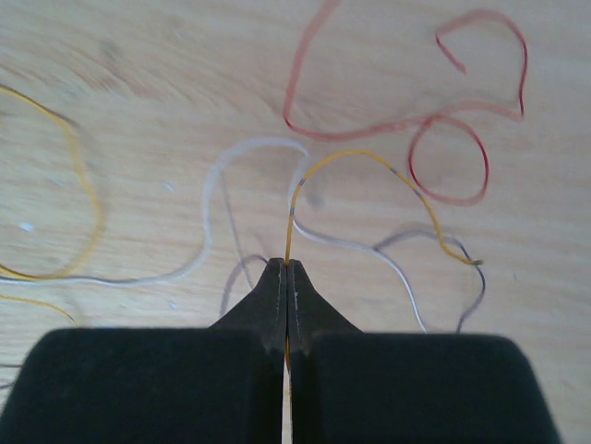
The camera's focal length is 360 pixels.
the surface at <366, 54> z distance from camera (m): 0.258
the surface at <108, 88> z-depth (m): 0.230
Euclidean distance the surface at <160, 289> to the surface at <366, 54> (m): 0.220
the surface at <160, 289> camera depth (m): 0.251
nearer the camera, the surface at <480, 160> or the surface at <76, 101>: surface at <76, 101>
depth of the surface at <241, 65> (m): 0.244
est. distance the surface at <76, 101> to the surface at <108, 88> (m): 0.021
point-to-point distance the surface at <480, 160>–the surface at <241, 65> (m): 0.195
